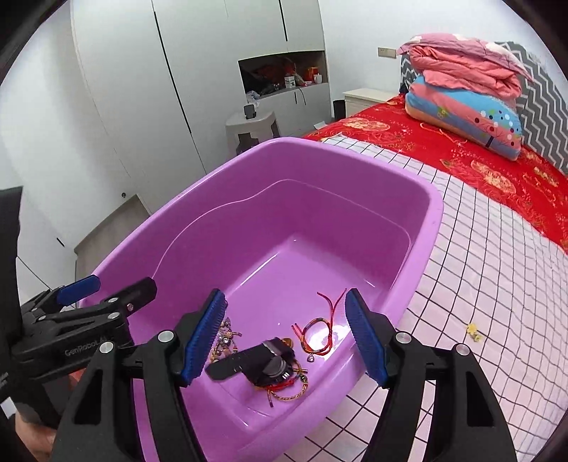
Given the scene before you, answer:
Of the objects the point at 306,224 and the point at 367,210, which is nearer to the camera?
the point at 367,210

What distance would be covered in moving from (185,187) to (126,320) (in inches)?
62.47

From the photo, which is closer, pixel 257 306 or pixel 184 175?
pixel 257 306

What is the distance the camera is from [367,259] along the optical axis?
1.019 ft

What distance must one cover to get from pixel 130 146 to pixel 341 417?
1.561 m

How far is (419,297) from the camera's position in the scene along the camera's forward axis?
0.966ft

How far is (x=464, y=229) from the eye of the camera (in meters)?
0.367

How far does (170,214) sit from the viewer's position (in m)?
0.234

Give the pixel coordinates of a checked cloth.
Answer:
[479,284]

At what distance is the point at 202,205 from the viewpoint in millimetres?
261

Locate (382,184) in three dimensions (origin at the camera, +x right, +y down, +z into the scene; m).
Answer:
(0.110, -0.066, 0.226)

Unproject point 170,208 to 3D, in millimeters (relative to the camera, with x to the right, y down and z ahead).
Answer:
(-136, -39, 230)

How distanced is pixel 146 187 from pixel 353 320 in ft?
5.152

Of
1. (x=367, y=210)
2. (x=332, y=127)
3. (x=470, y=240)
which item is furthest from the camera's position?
(x=332, y=127)

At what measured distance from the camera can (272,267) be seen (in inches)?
14.75

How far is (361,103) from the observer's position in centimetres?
140.0

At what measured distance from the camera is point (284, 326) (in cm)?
30.5

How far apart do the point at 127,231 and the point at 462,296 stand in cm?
193.4
